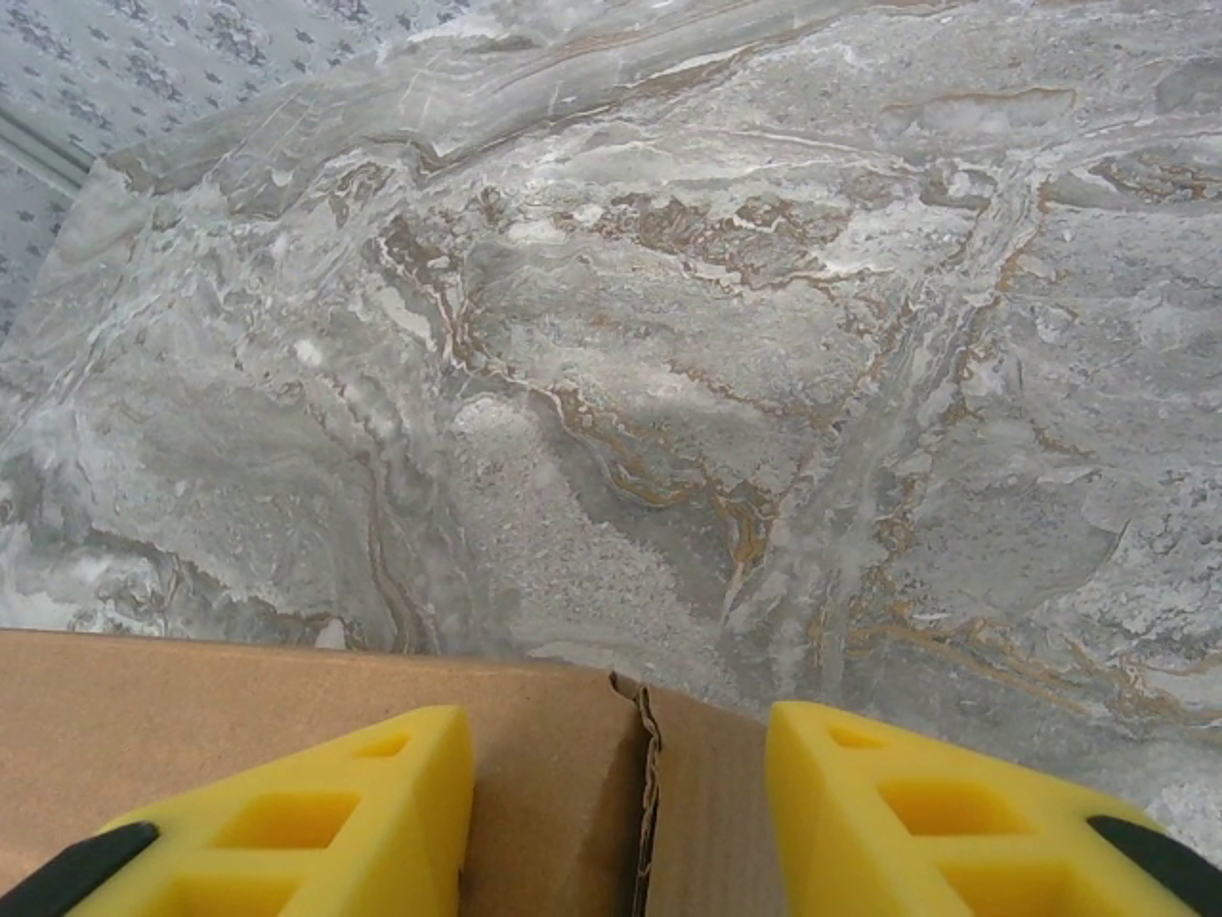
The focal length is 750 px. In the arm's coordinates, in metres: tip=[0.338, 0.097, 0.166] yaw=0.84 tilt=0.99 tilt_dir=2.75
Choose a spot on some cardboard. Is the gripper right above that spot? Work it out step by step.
Cardboard: at (621, 803)
Where the gripper would land: (625, 742)
Gap right in the image ≈ -0.002 m
Gap up in the image ≈ -0.007 m
Image right, in the arm's axes = (cos(yaw), sin(yaw)) = (cos(0.84), sin(0.84)) = (0.667, 0.745)
Image up, in the arm's axes = (-sin(yaw), cos(yaw)) = (-0.745, 0.667)
Move = gap right · image right + gap up · image up = -0.002 · (0.667, 0.745) + (-0.007) · (-0.745, 0.667) = (0.004, -0.006) m
Target = tip + move = (0.338, 0.097) + (0.004, -0.006) = (0.342, 0.091) m
Distance to move = √(0.004² + (-0.006)²) = 0.007 m
Lined up (within 0.02 m)? 0.007 < 0.02, so yes
